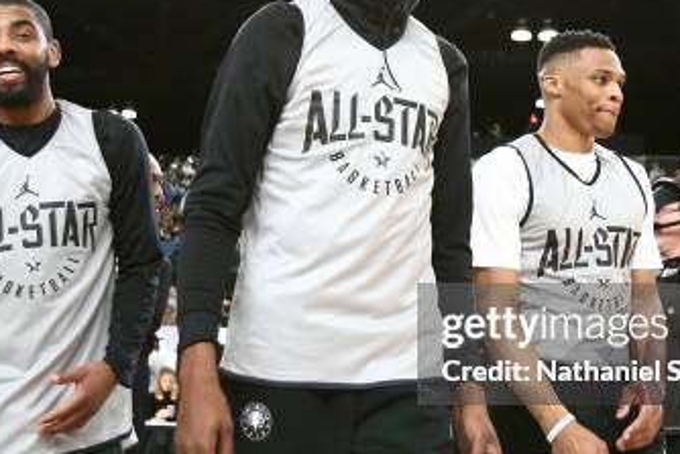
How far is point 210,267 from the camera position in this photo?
172 centimetres

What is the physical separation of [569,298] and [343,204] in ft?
3.12

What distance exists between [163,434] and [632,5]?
10.7 metres

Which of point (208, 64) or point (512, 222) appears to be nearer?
point (512, 222)

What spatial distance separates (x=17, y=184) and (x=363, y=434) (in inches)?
40.4

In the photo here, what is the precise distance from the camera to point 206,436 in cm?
162

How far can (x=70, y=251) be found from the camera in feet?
7.41

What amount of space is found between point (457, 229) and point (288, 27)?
20.3 inches

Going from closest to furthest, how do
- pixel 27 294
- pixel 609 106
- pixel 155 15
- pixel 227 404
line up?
pixel 227 404 → pixel 27 294 → pixel 609 106 → pixel 155 15

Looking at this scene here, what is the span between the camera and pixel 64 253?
225 centimetres

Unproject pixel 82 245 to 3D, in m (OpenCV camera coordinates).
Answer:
(-0.58, 0.04, 2.28)

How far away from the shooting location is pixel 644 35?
56.2 ft

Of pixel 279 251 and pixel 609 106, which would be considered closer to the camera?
pixel 279 251

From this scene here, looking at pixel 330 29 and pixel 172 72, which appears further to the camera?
pixel 172 72

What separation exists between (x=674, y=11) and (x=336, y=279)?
1581 cm

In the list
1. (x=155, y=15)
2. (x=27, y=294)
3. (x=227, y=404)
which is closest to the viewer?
(x=227, y=404)

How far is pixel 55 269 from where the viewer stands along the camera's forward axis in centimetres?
223

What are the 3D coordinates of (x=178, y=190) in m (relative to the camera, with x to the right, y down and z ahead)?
(-3.12, -0.71, 19.52)

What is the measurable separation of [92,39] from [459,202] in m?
16.9

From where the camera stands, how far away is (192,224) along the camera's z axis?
1749 mm

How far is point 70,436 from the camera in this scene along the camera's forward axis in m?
2.16

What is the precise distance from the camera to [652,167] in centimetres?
1812

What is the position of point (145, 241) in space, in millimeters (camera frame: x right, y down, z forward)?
(-455, 33, 2370)
